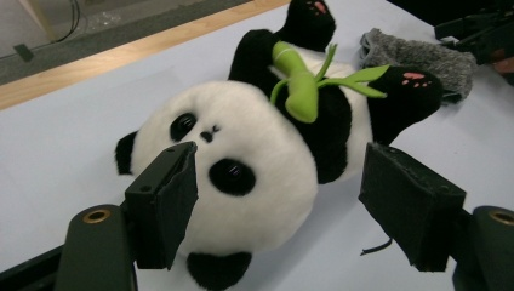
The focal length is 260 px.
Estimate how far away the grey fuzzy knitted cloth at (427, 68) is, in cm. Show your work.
Actual span ≈ 14.4 cm
Opposite edges: (360, 51), (471, 80)
Span in pixels = √((471 - 360)² + (80 - 51)²) = 115 px
Distance = focal length × actual span / span in pixels = 260 × 14.4 / 115 = 32.6 cm
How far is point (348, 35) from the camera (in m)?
0.43
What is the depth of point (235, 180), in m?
0.16
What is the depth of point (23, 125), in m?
0.26
